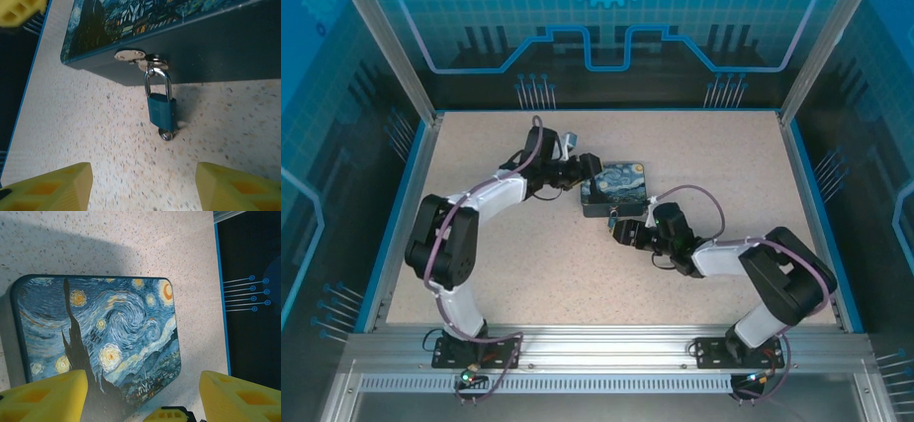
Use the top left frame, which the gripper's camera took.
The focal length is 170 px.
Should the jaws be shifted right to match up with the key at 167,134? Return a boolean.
true

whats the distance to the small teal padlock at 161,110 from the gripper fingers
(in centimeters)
around 4.9 cm

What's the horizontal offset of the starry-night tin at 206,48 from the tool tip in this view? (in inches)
right by 1.2 in

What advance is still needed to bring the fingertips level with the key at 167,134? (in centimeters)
around 4.9 cm

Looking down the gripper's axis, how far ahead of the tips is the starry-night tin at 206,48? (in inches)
around 0.8 in

